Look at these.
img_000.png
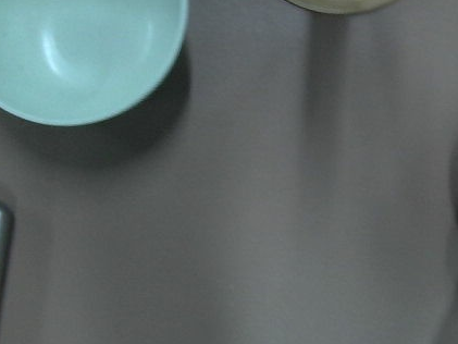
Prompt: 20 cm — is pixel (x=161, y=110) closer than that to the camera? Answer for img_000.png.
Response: no

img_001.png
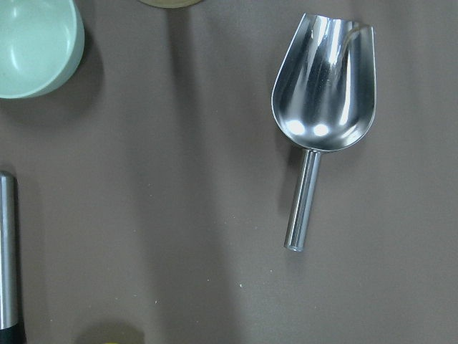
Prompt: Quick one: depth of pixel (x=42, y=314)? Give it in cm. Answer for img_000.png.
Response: around 34.7 cm

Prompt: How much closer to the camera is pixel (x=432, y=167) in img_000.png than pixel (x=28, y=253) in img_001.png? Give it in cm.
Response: 5.1 cm

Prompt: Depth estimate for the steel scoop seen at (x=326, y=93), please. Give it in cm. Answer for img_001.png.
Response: around 32.6 cm

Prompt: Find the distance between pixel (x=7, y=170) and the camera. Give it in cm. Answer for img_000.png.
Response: around 35.0 cm

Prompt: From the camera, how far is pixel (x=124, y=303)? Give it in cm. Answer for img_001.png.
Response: around 37.2 cm

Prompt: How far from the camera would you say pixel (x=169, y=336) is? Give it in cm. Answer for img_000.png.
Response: around 34.0 cm

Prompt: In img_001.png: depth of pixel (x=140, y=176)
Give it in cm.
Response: around 36.6 cm

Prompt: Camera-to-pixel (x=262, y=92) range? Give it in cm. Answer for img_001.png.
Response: around 35.3 cm

